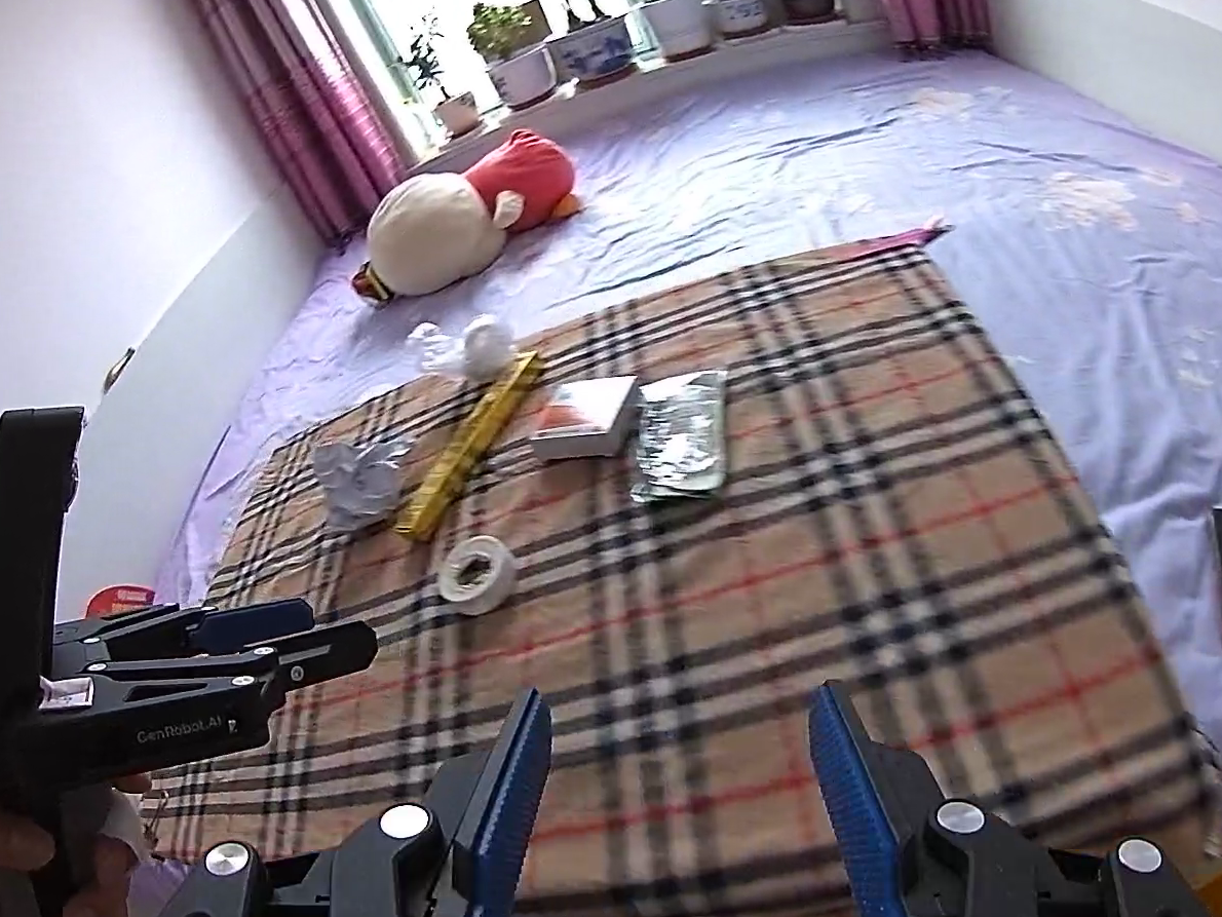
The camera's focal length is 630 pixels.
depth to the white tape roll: 31 cm
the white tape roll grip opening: 4 cm
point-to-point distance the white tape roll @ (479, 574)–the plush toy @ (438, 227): 111 cm
